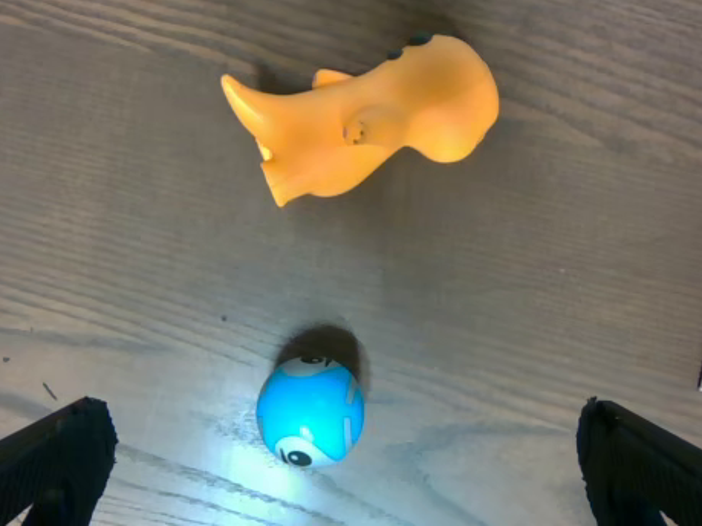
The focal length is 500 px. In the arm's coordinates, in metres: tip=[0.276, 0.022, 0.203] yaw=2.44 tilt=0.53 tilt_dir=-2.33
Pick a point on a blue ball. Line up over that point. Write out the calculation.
Blue ball: pixel (311, 398)
Going straight down, the gripper lands at: (327, 332)
Offset right in the image ≈ -0.008 m
Offset up in the image ≈ -0.028 m
Image right, in the arm's axes = (cos(yaw), sin(yaw)) = (cos(2.44), sin(2.44)) = (-0.764, 0.645)
Image up, in the arm's axes = (-sin(yaw), cos(yaw)) = (-0.645, -0.764)
Move = offset right × image right + offset up × image up = -0.008 × (-0.764, 0.645) + (-0.028) × (-0.645, -0.764) = (0.024, 0.016) m
Target = tip + move = (0.276, 0.022) + (0.024, 0.016) = (0.300, 0.038) m
Length of the move = √(0.024² + 0.016²) = 0.029 m
Already lined up (within 0.02 m)? 0.029 ≥ 0.02, so no
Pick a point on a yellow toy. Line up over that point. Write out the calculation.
Yellow toy: pixel (419, 104)
Going straight down, the gripper lands at: (327, 332)
Offset right in the image ≈ 0.047 m
Offset up in the image ≈ 0.123 m
Image right, in the arm's axes = (cos(yaw), sin(yaw)) = (cos(2.44), sin(2.44)) = (-0.764, 0.645)
Image up, in the arm's axes = (-sin(yaw), cos(yaw)) = (-0.645, -0.764)
Move = offset right × image right + offset up × image up = 0.047 × (-0.764, 0.645) + 0.123 × (-0.645, -0.764) = (-0.115, -0.064) m
Target = tip + move = (0.276, 0.022) + (-0.115, -0.064) = (0.161, -0.042) m
Length of the move = √((-0.115)² + (-0.064)²) = 0.132 m
Already lined up (within 0.02 m)? 0.132 ≥ 0.02, so no
